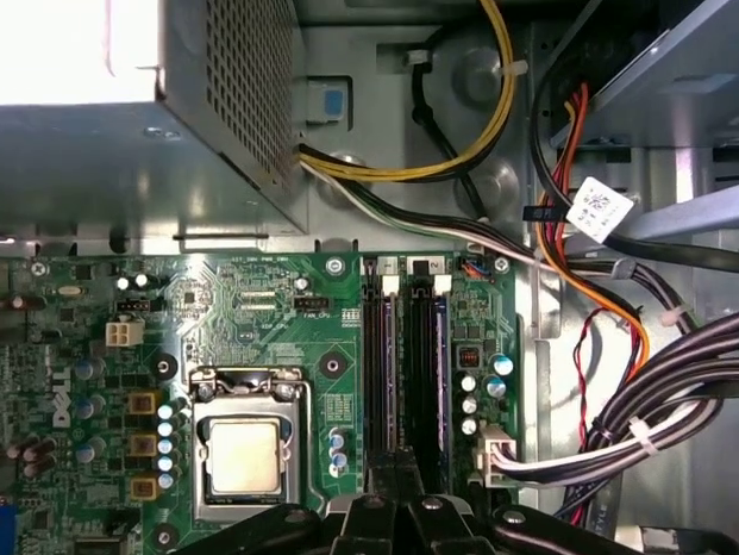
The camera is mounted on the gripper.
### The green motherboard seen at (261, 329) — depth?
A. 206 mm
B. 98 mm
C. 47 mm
A.

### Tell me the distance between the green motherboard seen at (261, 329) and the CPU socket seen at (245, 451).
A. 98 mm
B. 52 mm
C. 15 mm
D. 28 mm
B.

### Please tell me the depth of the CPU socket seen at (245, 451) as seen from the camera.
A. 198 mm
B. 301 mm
A.

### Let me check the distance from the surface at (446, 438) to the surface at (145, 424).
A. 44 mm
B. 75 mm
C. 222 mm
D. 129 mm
D.

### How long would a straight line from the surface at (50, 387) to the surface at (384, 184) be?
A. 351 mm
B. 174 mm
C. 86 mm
B.

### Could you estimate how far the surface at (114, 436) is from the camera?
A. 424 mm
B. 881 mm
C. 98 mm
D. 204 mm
D.

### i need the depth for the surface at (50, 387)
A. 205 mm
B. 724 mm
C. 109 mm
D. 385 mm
A.

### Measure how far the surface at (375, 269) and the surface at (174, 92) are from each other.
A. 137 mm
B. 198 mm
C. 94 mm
A.

